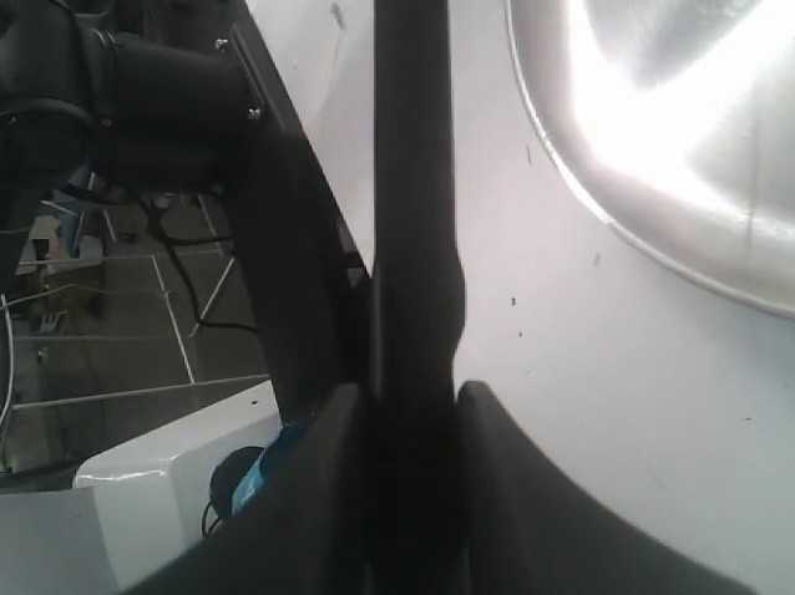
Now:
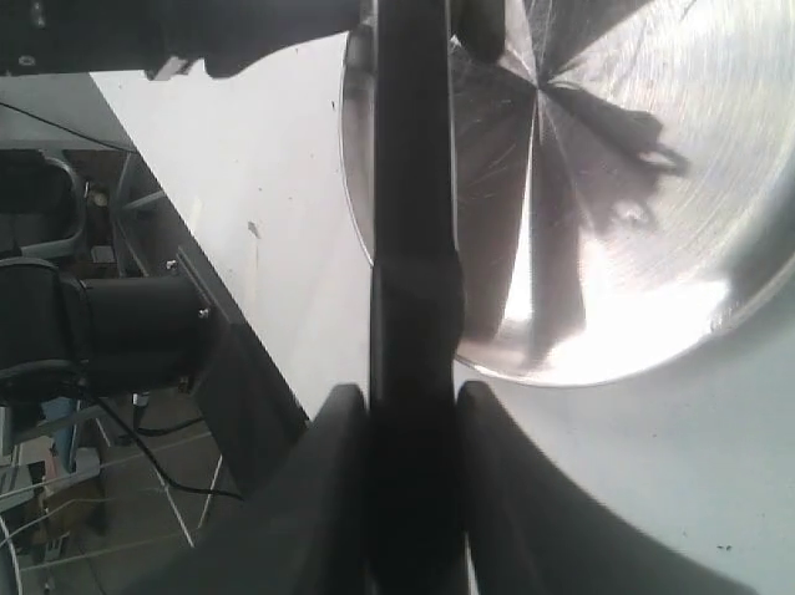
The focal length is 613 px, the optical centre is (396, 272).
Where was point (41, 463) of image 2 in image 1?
[46, 241]
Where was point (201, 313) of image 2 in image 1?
[250, 112]
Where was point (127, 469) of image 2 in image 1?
[129, 267]
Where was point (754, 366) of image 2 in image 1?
out of view
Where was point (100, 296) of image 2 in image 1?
[131, 60]
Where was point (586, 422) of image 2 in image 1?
out of view
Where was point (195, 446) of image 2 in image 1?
[198, 260]
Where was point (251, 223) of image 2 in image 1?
[335, 6]
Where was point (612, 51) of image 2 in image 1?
out of view
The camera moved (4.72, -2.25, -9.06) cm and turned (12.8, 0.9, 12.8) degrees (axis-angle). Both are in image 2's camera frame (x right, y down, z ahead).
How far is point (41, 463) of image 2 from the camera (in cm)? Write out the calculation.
Match in image 1: (46, 241)
Lens distortion: small
Without the rotation = (46, 241) rotated by (-12.8, -0.9, -12.8) degrees = (40, 462)
Parallax in x = 40 - 41 = -1 px, too small to triangulate
Depth by eye ≈ 342.4 cm
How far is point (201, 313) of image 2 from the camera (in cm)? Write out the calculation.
Match in image 1: (250, 112)
Lens distortion: small
Without the rotation = (250, 112) rotated by (-12.8, -0.9, -12.8) degrees = (228, 287)
Parallax in x = 228 - 201 = 27 px
Pixels from centre = 228 - 396 = -168 px
Depth = (focal length · move right - pixels from centre · move ahead) / parallax = (613 · 4.72 - (-168) · (-9.06)) / 27 = (2893.36 - 1522.08) / 27 = 1371.28 / 27 = 50.8 cm
